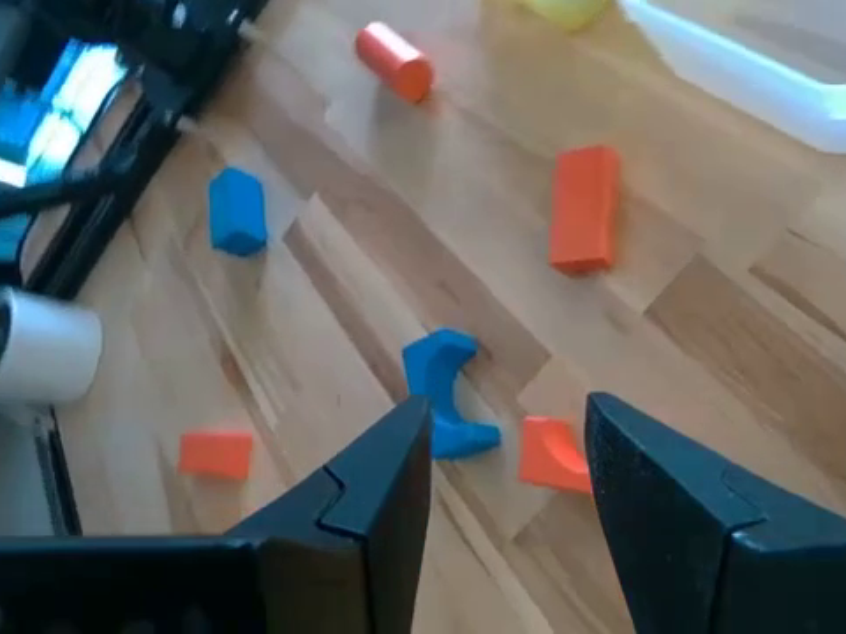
- To grab the red-orange bar from the side while staying clear of the blue arch, approach from its right or left side, camera's view?
- right
- If the camera image were accidentally flipped horizontally twice, which side of the gripper would the red-orange bar be on, left or right?
- right
